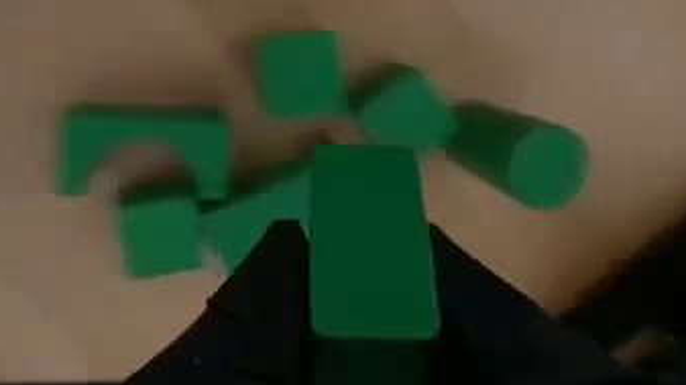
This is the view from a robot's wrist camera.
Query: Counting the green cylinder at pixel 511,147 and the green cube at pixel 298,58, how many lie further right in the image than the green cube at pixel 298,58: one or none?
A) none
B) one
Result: B
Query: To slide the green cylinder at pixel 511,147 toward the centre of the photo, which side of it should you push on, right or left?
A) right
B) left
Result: A
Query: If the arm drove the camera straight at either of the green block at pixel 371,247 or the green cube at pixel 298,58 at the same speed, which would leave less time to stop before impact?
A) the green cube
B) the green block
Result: B
